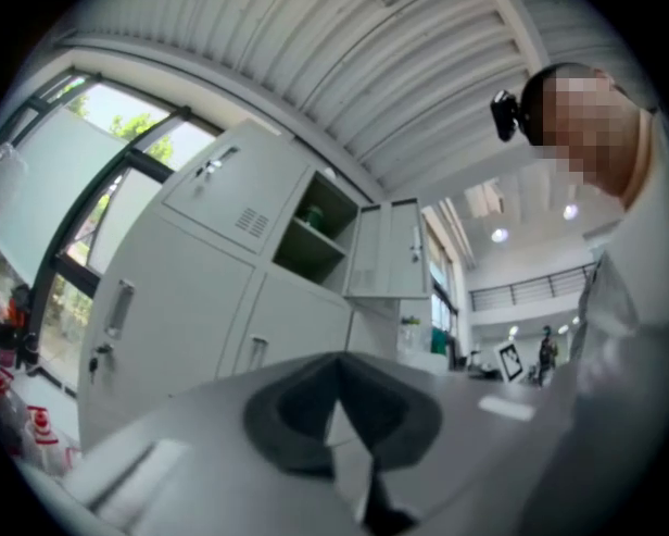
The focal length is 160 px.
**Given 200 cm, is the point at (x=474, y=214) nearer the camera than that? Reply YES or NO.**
NO

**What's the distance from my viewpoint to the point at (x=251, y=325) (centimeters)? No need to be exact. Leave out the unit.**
32

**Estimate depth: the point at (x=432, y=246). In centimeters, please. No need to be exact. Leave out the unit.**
429

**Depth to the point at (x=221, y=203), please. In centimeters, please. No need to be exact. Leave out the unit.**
34

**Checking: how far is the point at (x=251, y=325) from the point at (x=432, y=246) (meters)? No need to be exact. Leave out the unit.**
5.03

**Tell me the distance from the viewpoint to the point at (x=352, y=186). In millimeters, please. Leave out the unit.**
1562

